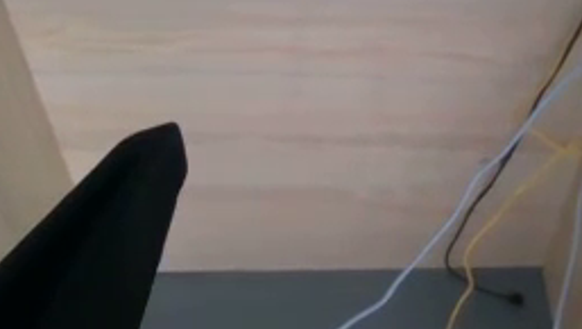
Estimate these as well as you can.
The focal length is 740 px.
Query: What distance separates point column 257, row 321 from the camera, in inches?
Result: It's roughly 48 in from the lens.
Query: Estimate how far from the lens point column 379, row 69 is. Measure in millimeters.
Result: About 963 mm from the camera.
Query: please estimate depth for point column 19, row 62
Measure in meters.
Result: Point column 19, row 62 sits about 0.96 m away.
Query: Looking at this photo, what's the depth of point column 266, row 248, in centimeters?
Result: Somewhere near 124 cm.
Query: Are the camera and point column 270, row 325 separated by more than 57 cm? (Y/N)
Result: Y
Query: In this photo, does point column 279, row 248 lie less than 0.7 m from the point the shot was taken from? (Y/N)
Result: N
